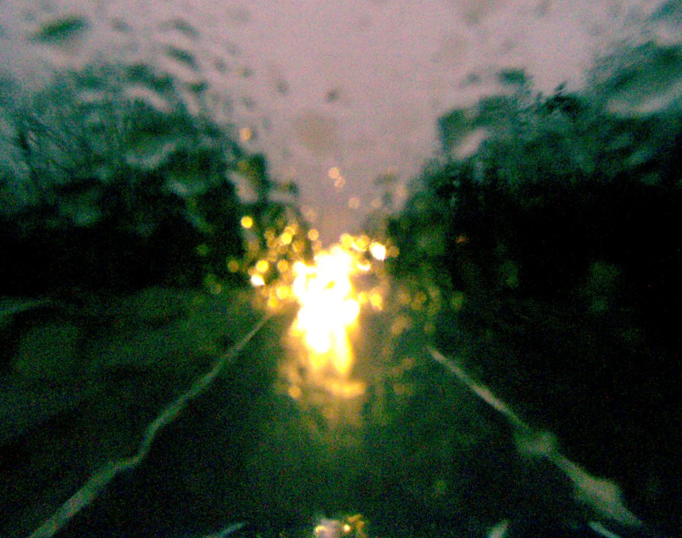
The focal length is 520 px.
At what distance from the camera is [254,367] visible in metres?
8.18

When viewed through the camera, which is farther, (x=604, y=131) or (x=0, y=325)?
(x=604, y=131)

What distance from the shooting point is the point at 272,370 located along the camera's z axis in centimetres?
795

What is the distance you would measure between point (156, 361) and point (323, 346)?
3129 millimetres

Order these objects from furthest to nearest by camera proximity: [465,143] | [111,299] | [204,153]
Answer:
1. [204,153]
2. [465,143]
3. [111,299]

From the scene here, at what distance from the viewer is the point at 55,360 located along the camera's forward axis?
371 inches

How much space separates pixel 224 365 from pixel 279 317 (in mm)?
6561

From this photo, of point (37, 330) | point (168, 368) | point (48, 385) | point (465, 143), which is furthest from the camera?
point (465, 143)

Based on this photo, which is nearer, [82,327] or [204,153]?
[82,327]

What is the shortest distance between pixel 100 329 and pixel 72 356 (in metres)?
4.20

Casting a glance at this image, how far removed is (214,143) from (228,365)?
116ft

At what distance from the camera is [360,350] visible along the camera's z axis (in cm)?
946

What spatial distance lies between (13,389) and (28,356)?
7.94 ft

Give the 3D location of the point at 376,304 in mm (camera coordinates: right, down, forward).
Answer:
(1151, 1221, 17833)

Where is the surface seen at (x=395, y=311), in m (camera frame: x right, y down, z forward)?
(1.57, 1.27, 15.47)

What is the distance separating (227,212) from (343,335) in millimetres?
50740

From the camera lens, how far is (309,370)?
7.59 m

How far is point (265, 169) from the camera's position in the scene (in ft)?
201

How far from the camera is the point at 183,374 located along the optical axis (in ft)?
26.3

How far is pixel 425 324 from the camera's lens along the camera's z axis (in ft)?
41.5

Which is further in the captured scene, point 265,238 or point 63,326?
point 265,238

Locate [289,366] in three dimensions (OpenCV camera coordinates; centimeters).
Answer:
(-82, 152, 810)

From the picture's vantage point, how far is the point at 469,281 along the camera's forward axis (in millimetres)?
41301
